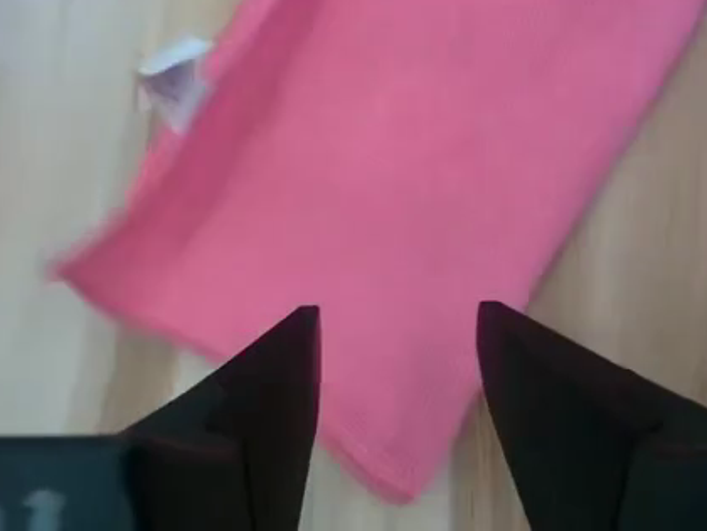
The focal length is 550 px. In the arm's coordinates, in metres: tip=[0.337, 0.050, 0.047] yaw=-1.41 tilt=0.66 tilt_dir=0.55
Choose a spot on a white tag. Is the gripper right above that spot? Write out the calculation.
White tag: at (175, 80)
Spot straight below the gripper: (434, 342)
Gap right in the image ≈ -0.093 m
Gap up in the image ≈ 0.100 m
Image right, in the arm's axes = (cos(yaw), sin(yaw)) = (cos(-1.41), sin(-1.41)) = (0.160, -0.987)
Image up, in the arm's axes = (-sin(yaw), cos(yaw)) = (0.987, 0.160)
Move = gap right × image right + gap up × image up = -0.093 × (0.160, -0.987) + 0.100 × (0.987, 0.160) = (0.084, 0.108) m
New position = tip + move = (0.337, 0.050) + (0.084, 0.108) = (0.421, 0.158) m
Distance to move = √(0.084² + 0.108²) = 0.137 m
Lined up (within 0.02 m)? 0.137 ≥ 0.02, so no
